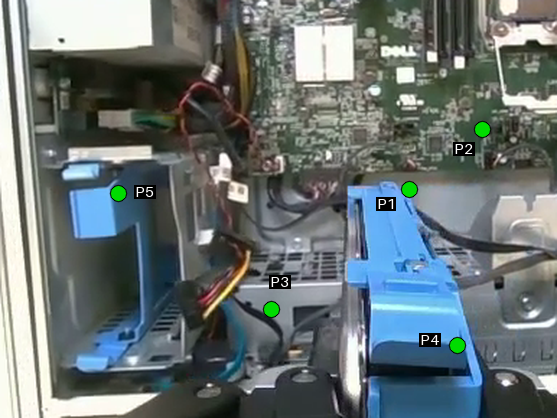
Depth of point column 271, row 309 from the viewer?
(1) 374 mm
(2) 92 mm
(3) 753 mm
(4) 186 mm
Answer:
(1)
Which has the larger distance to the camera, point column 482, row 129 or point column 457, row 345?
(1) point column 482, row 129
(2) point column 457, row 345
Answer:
(1)
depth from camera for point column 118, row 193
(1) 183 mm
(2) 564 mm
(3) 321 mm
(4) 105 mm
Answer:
(3)
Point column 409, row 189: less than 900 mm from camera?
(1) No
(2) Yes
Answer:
(2)
